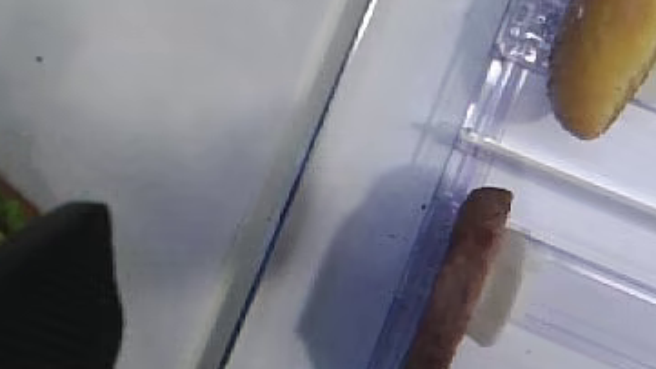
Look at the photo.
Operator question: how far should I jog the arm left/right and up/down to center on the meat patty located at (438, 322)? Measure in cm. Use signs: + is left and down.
0.0, 9.6
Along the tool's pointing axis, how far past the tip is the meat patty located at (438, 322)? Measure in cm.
11.1
